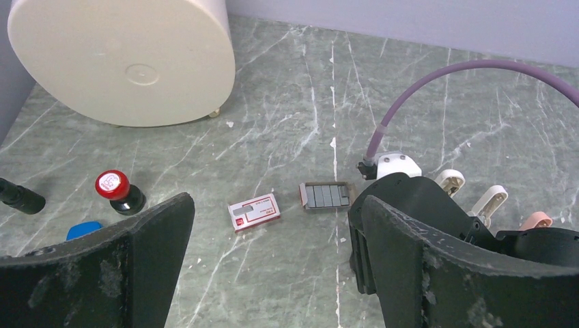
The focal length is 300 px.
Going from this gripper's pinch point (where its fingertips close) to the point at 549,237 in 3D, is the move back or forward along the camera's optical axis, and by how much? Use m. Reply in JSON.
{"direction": "forward", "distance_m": 0.038}

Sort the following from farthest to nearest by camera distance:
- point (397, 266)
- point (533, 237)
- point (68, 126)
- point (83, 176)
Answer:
1. point (68, 126)
2. point (83, 176)
3. point (533, 237)
4. point (397, 266)

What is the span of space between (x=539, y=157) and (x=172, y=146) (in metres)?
0.671

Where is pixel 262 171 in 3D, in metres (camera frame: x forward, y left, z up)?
(0.467, 0.041, -0.008)

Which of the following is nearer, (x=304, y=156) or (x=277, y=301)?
(x=277, y=301)

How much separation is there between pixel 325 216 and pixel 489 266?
0.388m

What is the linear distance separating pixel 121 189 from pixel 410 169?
0.336 metres

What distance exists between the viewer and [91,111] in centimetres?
39.6

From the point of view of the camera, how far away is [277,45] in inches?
23.26

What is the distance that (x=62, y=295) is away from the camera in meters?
0.063

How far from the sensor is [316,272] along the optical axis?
411mm

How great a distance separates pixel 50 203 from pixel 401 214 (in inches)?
18.59

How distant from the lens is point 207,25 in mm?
314

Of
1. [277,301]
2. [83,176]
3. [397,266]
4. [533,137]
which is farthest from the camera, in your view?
[533,137]

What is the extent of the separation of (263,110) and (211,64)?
6.44 inches

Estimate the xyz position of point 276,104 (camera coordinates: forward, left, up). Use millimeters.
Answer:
(526, 21, 108)

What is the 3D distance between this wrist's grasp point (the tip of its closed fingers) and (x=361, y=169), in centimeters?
19.7

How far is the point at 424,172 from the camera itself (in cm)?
50.7

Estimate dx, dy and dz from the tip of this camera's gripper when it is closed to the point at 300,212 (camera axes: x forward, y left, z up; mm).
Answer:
(297, -23, -53)

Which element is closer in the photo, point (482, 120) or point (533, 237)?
point (533, 237)

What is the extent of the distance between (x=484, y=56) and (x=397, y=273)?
0.752 metres

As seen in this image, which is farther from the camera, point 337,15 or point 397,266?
point 337,15

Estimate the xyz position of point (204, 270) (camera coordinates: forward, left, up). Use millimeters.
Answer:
(393, 113, -140)

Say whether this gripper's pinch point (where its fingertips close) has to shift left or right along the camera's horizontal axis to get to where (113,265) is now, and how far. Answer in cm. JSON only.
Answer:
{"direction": "left", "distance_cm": 4.3}

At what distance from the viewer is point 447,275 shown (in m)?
0.071

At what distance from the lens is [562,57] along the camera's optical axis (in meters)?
0.674

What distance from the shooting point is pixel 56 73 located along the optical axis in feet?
1.073
